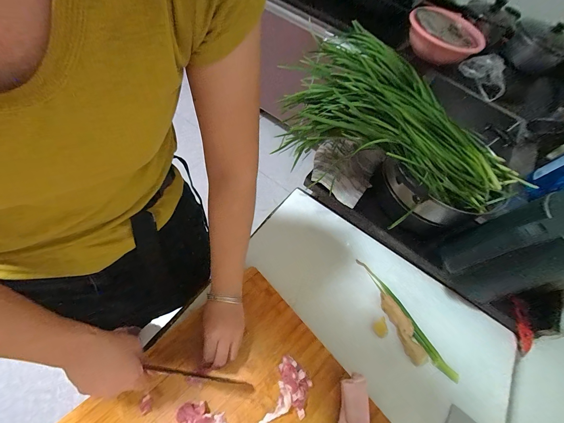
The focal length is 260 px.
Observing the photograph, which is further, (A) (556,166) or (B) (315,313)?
(A) (556,166)

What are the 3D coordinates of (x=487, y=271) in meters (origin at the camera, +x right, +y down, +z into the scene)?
(0.384, 0.111, 0.485)

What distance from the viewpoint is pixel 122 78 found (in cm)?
19.9

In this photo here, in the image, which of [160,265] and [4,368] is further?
[4,368]

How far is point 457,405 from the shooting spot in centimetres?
48.5

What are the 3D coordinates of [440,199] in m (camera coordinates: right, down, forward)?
(0.307, -0.023, 0.504)

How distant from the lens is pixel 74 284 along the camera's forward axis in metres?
0.380

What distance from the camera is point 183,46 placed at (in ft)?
0.737

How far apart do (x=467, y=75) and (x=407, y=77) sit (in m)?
0.769

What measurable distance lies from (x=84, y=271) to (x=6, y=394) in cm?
107.4

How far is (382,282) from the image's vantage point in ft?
1.914

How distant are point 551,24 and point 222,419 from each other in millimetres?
1880

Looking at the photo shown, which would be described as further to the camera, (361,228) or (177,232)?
(361,228)

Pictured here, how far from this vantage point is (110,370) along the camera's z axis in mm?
327

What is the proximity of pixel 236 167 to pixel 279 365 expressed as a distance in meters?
0.351

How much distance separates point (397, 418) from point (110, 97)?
61.8 cm

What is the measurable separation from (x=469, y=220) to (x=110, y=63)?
569 millimetres

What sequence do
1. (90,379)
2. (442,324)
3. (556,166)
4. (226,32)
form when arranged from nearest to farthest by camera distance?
(226,32) < (90,379) < (442,324) < (556,166)

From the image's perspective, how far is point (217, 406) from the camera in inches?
16.25

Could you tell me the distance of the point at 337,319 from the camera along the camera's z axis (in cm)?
56.1

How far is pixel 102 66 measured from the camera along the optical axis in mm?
186

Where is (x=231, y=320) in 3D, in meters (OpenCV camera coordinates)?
(-0.084, 0.180, 0.431)

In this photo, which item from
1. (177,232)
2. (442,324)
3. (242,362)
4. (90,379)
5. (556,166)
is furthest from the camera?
(556,166)
